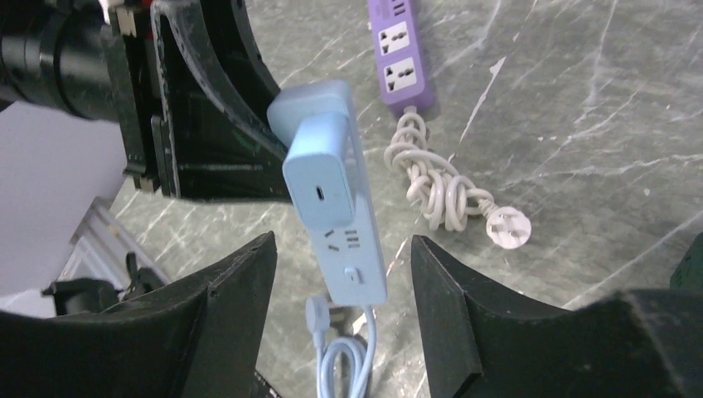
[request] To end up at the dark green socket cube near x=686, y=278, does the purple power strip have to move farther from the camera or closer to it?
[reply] closer
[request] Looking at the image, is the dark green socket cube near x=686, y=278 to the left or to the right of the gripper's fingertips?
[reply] right
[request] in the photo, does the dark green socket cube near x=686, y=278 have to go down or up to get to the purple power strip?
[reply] up
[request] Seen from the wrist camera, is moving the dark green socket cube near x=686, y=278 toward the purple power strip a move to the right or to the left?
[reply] left
